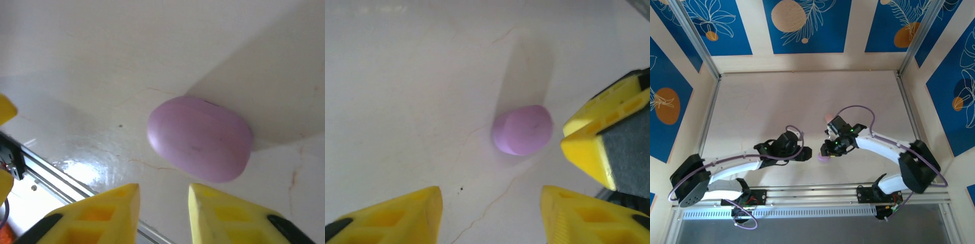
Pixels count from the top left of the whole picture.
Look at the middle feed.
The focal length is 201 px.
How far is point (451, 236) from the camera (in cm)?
16.0
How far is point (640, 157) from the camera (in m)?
0.102
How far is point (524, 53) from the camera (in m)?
0.212
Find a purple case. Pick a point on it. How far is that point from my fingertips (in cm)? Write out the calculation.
Where the fingertips would meet: pixel (491, 195), depth ≈ 9.4 cm
Purple case: pixel (523, 129), depth ≈ 17.8 cm
Ahead = object depth - fingertip depth = 17.8 - 9.4 = 8.4 cm
Right of the fingertips ≈ 3.0 cm
Down from the fingertips ≈ -2.8 cm
Straight-line distance = √(ahead² + right² + down²) = √(8.4² + 3.0² + (-2.8)²) = 9.3 cm
